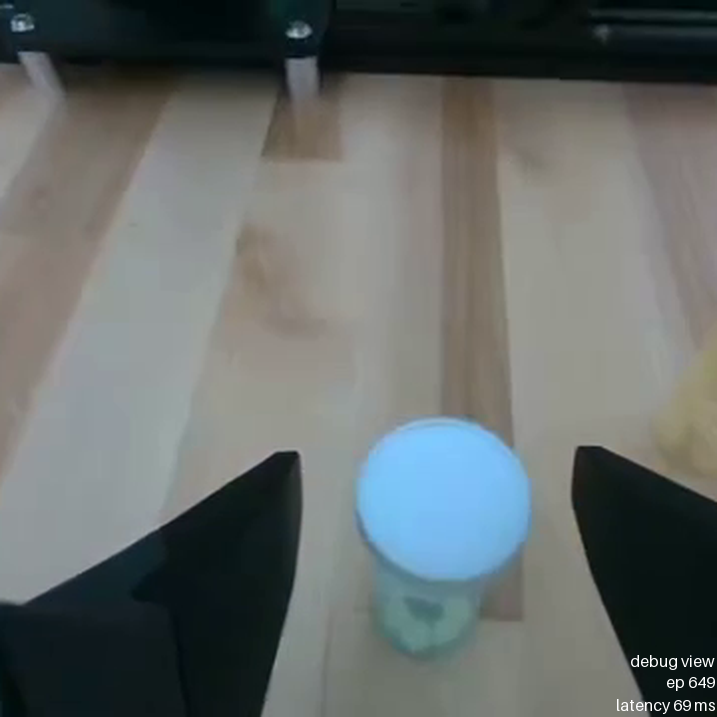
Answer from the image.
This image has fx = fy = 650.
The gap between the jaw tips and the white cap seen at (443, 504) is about 13 mm.
